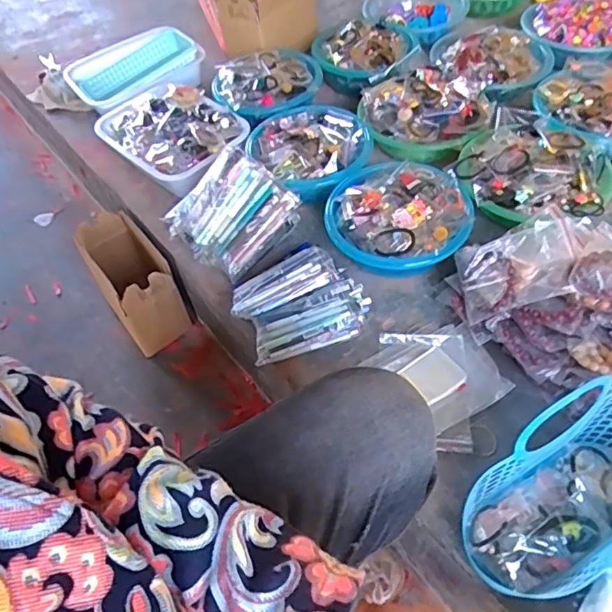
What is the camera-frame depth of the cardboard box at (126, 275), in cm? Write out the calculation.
Edge pixels: (95, 214), (175, 340)
Physical span parallel to the image plane ~ 28.8 cm
Span in pixels = sqrt((175 - 95)**2 + (340 - 214)**2) = 149 px
Focal length ~ 540 px
Distance from the camera = focal length * physical span / span in pixels = 540 * 28.8 / 149 = 104.4 cm
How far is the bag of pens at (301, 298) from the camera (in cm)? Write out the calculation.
Edge pixels: (256, 353), (370, 297)
Physical span parallel to the image plane ~ 18.9 cm
Span in pixels = sqrt((370 - 256)**2 + (353 - 297)**2) = 127 px
Distance from the camera = focal length * physical span / span in pixels = 540 * 18.9 / 127 = 80.4 cm
